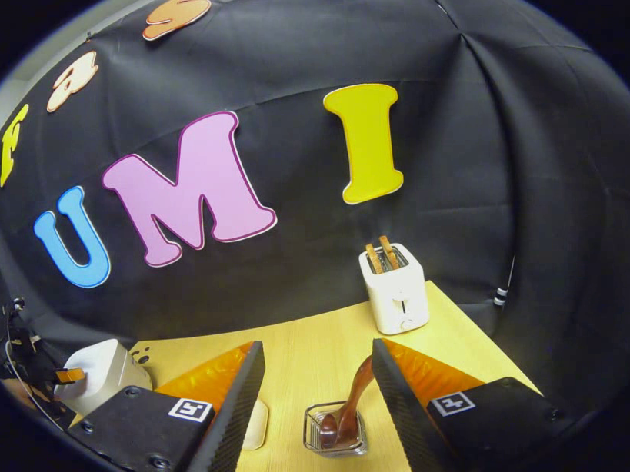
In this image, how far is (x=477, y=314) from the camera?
22.95 inches

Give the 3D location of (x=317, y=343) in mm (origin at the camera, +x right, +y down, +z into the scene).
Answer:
(7, 303, 562)

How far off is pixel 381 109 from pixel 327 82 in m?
0.13

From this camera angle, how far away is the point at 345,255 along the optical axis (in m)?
0.61

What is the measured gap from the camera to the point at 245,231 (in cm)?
52.0

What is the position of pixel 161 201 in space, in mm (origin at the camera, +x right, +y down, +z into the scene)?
(-330, -87, 455)

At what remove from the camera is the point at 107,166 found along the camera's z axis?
40.1cm

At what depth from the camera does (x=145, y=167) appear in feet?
1.38

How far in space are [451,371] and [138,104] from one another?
0.67 metres

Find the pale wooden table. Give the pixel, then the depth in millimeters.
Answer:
[305,355], 526 millimeters

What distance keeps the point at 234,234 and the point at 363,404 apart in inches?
18.48

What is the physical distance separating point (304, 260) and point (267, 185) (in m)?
0.23

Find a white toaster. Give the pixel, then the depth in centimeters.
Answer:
[395, 288], 45.1 centimeters

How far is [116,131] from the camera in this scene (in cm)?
37.8

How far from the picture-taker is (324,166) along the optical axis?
49.0 cm

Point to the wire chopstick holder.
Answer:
(336, 432)

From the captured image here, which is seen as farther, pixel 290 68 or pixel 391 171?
pixel 391 171

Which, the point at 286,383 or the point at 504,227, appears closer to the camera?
the point at 286,383

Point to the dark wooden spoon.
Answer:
(351, 405)

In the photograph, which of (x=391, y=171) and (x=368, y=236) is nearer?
(x=391, y=171)

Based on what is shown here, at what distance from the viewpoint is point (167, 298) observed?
589mm
